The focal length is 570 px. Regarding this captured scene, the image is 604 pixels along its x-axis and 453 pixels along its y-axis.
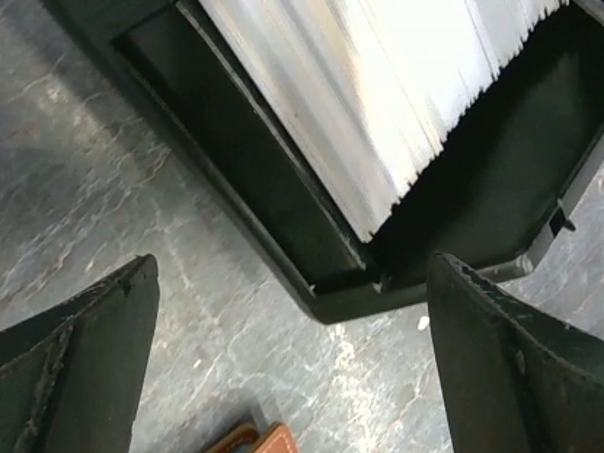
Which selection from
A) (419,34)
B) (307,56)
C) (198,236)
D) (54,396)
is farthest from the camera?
(198,236)

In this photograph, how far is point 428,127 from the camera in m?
0.165

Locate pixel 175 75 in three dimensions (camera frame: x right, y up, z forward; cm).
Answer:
(-2.8, 3.3, 12.3)

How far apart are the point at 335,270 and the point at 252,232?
0.090 feet

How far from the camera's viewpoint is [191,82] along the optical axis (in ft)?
0.407

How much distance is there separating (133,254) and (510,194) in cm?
11.0

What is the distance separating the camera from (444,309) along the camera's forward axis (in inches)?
5.34

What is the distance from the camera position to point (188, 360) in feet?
0.615

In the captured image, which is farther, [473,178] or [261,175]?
[473,178]

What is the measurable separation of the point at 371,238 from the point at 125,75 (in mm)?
79

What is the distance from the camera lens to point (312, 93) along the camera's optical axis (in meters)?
0.136

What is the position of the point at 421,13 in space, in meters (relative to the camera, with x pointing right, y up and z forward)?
(0.033, 0.058, 0.154)

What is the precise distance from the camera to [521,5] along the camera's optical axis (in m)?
0.181

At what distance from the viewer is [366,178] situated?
0.154 meters

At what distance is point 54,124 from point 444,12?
0.111 m

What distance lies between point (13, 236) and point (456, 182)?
12.3cm

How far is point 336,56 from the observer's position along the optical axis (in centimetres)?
13.8

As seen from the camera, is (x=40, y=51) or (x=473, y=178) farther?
(x=473, y=178)

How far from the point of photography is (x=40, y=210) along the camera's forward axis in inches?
5.86

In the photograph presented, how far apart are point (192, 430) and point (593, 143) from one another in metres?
0.155

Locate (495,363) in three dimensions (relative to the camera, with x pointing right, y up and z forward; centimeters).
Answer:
(3.3, -2.4, 10.0)

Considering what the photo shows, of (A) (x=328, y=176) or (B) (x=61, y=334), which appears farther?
(A) (x=328, y=176)

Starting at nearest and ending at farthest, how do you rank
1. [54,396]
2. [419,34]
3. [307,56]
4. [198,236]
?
[54,396] < [307,56] < [419,34] < [198,236]
